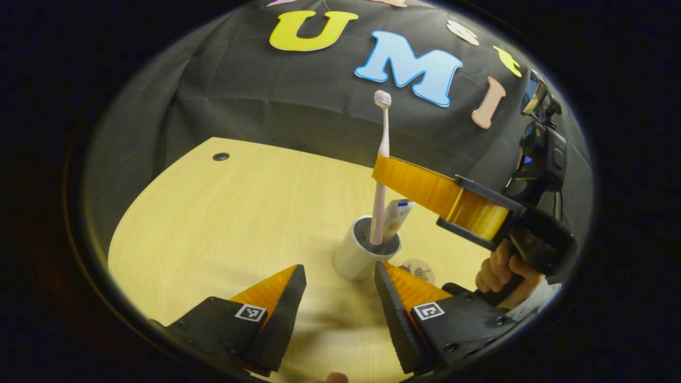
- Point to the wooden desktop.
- (223,223)
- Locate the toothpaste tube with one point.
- (398,214)
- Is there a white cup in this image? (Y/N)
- Y
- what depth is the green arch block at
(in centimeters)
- I can't find the green arch block in this picture.
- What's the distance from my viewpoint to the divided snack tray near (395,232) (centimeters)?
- I can't find the divided snack tray in this picture.
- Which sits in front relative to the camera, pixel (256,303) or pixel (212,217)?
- Pixel (256,303)
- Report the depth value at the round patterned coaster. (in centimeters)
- Approximately 33.9 cm
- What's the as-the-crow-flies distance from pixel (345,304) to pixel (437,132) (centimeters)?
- Approximately 74.9 cm
